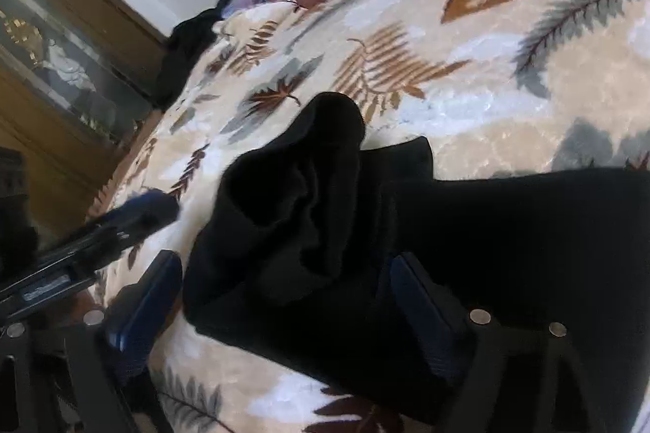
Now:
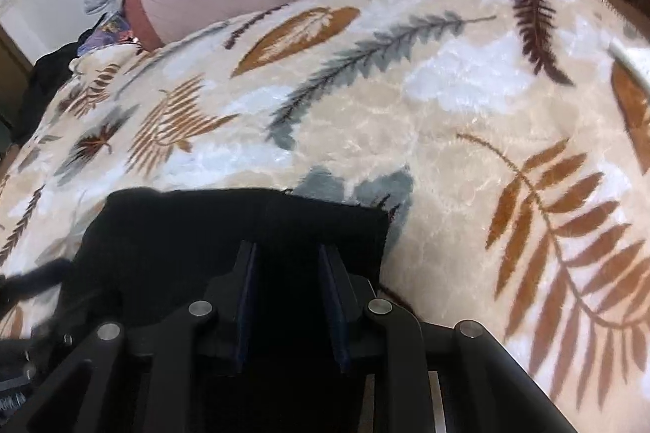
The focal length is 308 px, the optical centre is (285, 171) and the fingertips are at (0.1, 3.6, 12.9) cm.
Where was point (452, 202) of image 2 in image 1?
out of view
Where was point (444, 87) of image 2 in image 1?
out of view
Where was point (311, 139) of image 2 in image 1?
[565, 88]
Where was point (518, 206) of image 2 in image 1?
out of view
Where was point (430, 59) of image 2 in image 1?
[642, 19]
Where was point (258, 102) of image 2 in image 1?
[487, 49]
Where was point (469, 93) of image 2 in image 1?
out of view
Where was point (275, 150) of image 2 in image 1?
[532, 98]
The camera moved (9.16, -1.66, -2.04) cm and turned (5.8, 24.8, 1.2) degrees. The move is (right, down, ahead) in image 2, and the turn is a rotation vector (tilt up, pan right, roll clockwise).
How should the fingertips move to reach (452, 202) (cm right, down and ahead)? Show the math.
Same point in image 1: out of view, so can't triangulate
Depth by eye ≈ 15.0 cm
Right of the camera ≈ 9.2 cm
Down from the camera ≈ 1.7 cm
From the fingertips = (right, down, depth) − fingertips = (9.2, 1.7, 15.0) − (0.1, 3.6, 12.9) = (9.1, -1.9, 2.1) cm
Between the fingers? no
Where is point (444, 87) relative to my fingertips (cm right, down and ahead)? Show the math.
Same point in image 1: out of view, so can't triangulate
Depth by eye ≈ 19.6 cm
Right of the camera ≈ 11.6 cm
Down from the camera ≈ -6.1 cm
From the fingertips = (right, down, depth) − fingertips = (11.6, -6.1, 19.6) − (0.1, 3.6, 12.9) = (11.5, -9.7, 6.7) cm
Between the fingers? no
